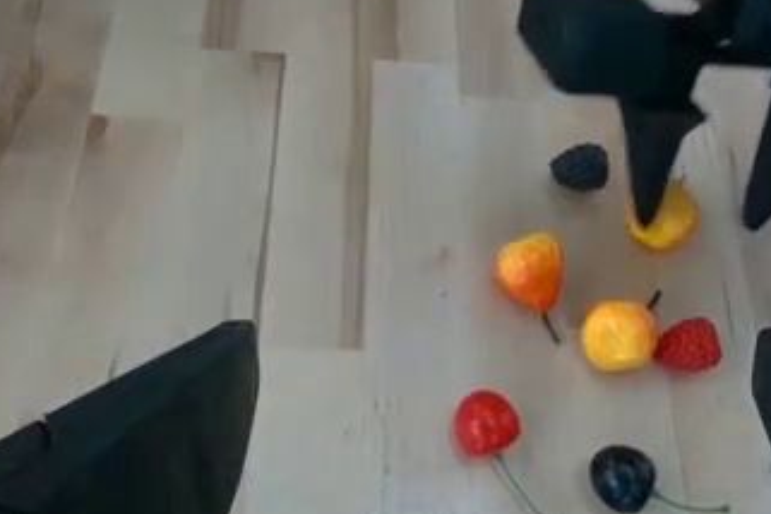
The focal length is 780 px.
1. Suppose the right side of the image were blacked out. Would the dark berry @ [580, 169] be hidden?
Yes
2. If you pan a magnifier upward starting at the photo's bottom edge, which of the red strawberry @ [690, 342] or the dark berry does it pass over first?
The red strawberry
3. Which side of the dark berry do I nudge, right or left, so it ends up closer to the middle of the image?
Right
